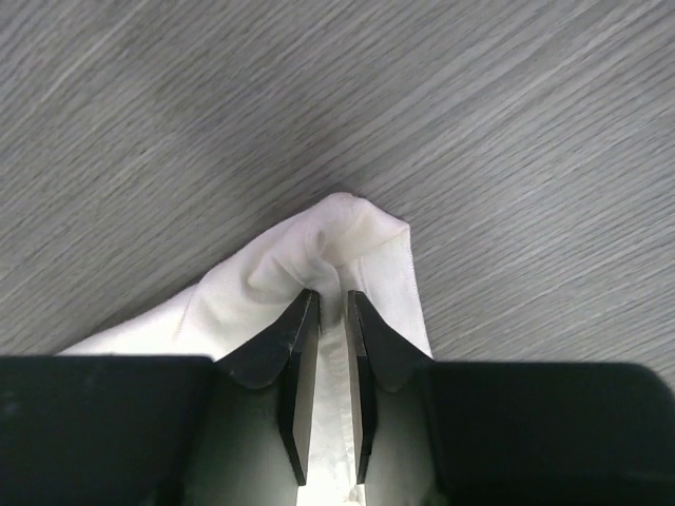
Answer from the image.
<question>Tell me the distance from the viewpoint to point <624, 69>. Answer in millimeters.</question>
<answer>Approximately 125 millimeters.</answer>
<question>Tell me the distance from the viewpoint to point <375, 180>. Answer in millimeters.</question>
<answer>Approximately 141 millimeters.</answer>
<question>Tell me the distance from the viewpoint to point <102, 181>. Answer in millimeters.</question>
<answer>Approximately 148 millimeters.</answer>
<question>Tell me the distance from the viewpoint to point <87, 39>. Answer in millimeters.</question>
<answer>Approximately 133 millimeters.</answer>
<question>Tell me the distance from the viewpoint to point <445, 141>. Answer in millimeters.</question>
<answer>Approximately 136 millimeters.</answer>
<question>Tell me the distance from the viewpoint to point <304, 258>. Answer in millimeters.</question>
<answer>Approximately 145 millimeters.</answer>
